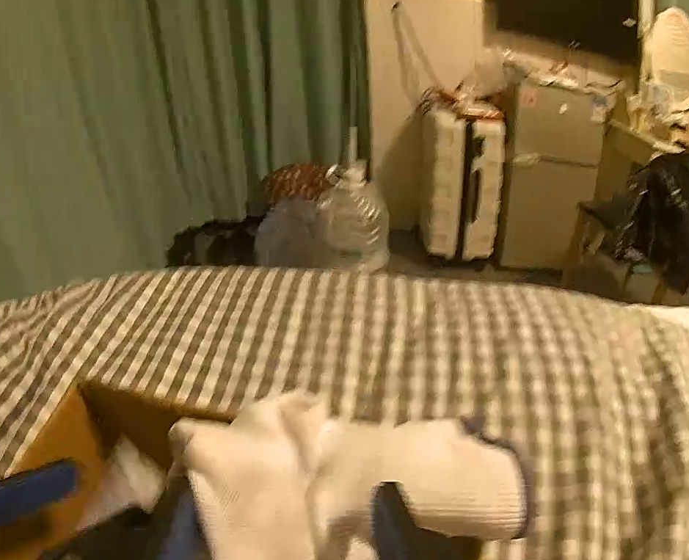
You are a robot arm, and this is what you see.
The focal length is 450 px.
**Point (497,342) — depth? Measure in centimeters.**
The camera is 35.5 cm from point (497,342).

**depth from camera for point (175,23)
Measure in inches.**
Point (175,23) sits about 69.7 in away.

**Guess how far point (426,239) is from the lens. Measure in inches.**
Maybe 75.5 in.

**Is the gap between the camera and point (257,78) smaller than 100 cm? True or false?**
false

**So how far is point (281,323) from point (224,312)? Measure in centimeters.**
roughly 6.1 cm

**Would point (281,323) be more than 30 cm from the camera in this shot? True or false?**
true

